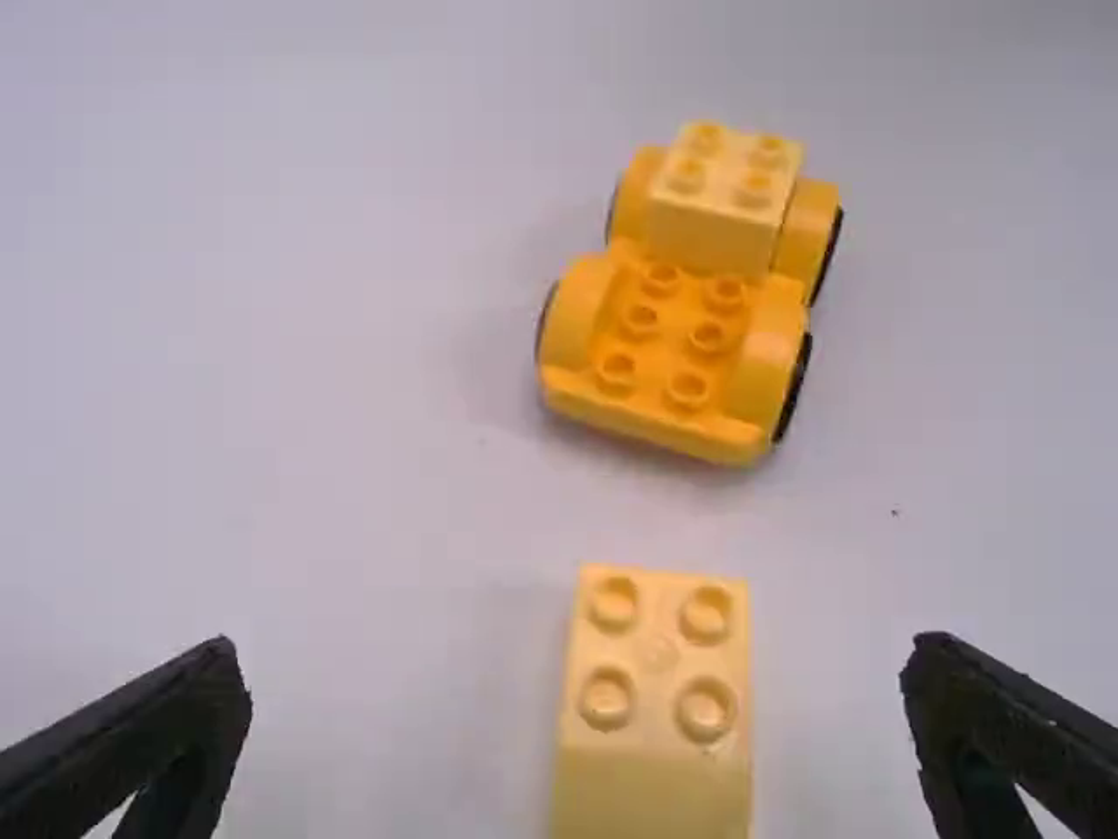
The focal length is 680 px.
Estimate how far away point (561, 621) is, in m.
0.142
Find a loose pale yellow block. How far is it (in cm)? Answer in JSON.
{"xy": [655, 769], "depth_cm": 10.7}
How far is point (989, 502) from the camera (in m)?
0.156
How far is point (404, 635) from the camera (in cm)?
14.1
